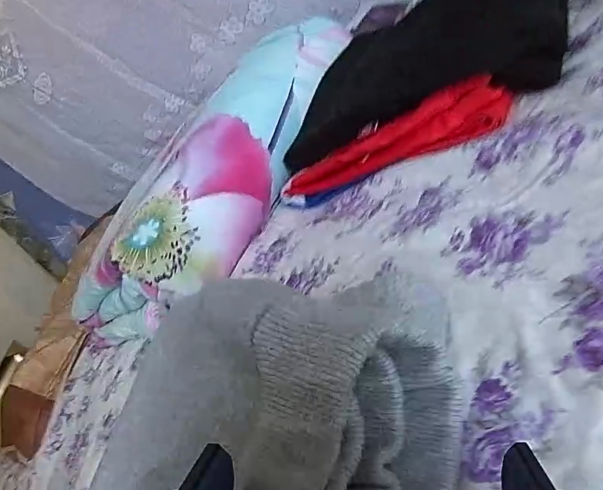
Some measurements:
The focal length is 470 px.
[request] Give me the difference in range between point column 192, row 8 and point column 326, row 130, the first being farther.
[reply] 19.6 cm
[request] Which is closer to the camera if you compare point column 247, row 262 and point column 18, row 36?
[reply] point column 247, row 262
[request] Point column 156, row 148 or point column 416, row 200: which one is farther away from the camera?
[reply] point column 156, row 148
[request] What is the distance between the camera and point column 51, row 189?
[reply] 114.2 cm
[request] Point column 156, row 148 to point column 51, row 189, how far?
[reply] 43.8 cm
[request] Measure how far point column 326, row 130 and point column 416, row 200 are from each other.
[reply] 15.9 cm
